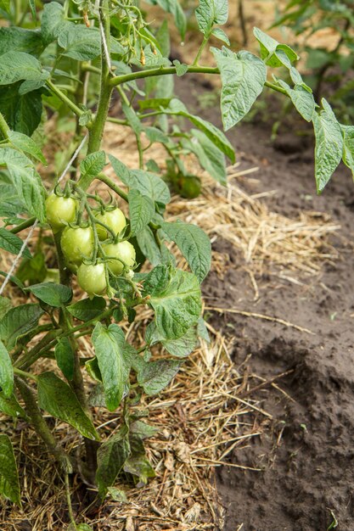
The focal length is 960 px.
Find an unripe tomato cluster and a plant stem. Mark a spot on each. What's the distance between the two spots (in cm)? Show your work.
Unripe tomato cluster: pixel (91, 243), depth ~ 90.9 cm
Plant stem: pixel (172, 70), depth ~ 92.1 cm
Gap in the image plane ~ 18.4 cm
Depth gap = 92.1 - 90.9 = 1.2 cm
Straight-line distance = sqrt(gap in the image plane**2 + depth gap**2) = sqrt(18.4**2 + 1.2**2) = 18.4 cm
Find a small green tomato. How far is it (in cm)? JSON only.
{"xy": [76, 244], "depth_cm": 90.5}
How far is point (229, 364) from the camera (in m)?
1.28
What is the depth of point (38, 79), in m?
0.98
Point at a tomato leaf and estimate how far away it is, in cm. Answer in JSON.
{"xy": [326, 144], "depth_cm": 90.2}
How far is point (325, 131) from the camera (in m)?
0.91
